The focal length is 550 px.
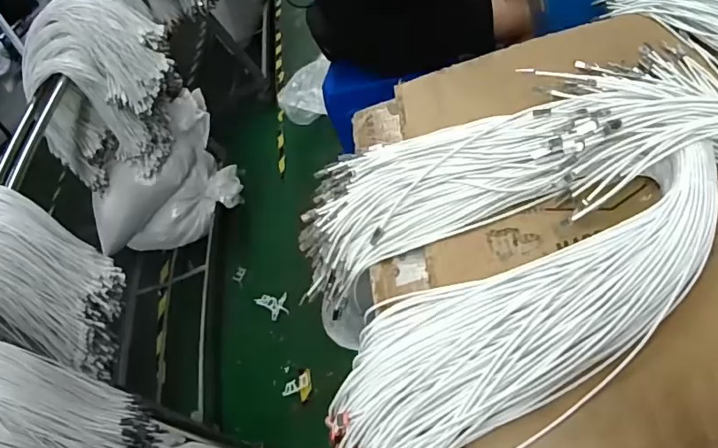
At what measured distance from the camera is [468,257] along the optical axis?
0.553 meters

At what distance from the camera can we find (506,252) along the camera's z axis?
1.764ft

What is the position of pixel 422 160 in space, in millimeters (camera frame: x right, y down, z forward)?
(71, -71, 608)

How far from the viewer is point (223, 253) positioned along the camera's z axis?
2.095 metres

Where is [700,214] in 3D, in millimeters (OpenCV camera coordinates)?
(287, -9, 398)

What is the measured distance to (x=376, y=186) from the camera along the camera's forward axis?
627mm

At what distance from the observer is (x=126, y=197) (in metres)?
1.808

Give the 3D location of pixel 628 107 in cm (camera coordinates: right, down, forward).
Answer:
(24.4, -10.9, 44.8)

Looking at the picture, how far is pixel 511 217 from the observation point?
0.556 m

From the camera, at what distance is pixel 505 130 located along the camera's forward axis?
0.574 metres

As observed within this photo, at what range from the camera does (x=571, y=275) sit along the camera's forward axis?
42.7cm

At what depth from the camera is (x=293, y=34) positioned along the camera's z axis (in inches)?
137.91
